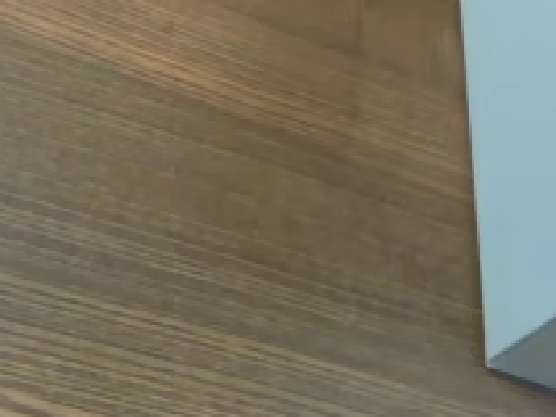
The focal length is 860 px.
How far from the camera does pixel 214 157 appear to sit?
0.282m

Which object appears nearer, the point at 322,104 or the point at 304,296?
the point at 304,296

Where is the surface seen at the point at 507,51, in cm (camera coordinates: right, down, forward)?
(8.6, -6.0, 33.1)

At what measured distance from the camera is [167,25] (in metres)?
0.305

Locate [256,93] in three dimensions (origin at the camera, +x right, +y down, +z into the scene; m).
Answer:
(-0.008, -0.041, 0.306)

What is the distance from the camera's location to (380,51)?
346 millimetres

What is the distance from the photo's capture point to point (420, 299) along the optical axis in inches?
11.28

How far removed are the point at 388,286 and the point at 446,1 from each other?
0.158m

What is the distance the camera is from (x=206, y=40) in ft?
1.014

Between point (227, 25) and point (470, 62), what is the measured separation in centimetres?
10.5

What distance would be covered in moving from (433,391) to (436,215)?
66 millimetres

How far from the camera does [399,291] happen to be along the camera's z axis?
0.932ft

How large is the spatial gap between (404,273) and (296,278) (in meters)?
0.040

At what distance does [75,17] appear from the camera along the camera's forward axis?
11.37 inches

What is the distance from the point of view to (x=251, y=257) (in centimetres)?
26.7

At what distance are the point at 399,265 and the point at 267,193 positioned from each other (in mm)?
49

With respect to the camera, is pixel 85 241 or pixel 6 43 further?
pixel 6 43

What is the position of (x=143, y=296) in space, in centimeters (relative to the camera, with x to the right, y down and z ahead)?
(-3.9, 2.5, 24.4)

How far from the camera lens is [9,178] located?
0.806 ft

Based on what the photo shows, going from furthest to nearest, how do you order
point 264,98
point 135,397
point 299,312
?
1. point 264,98
2. point 299,312
3. point 135,397

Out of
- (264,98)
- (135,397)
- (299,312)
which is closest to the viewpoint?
(135,397)

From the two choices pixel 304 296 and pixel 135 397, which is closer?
pixel 135 397

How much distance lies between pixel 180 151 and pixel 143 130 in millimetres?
14
